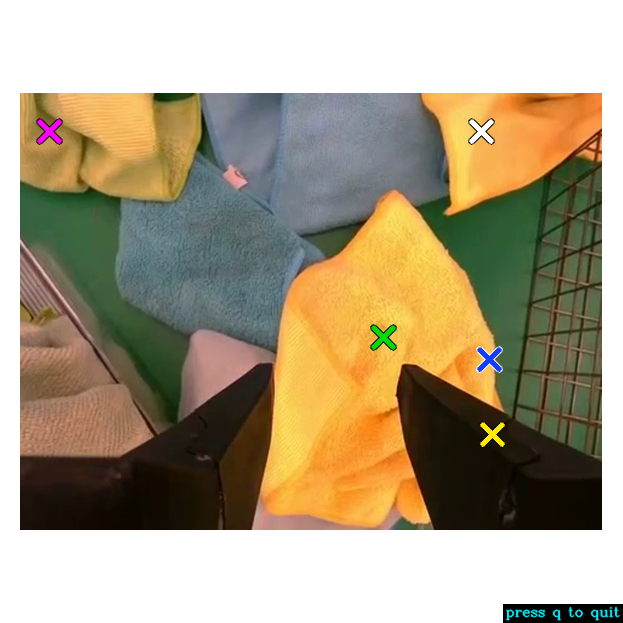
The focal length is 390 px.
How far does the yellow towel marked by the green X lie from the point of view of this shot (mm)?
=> 273
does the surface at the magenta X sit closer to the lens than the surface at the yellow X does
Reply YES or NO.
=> NO
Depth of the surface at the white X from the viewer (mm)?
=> 286
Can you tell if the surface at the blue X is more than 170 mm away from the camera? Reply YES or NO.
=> YES
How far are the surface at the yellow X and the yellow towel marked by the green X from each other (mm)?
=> 207
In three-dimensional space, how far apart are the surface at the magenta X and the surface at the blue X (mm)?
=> 334
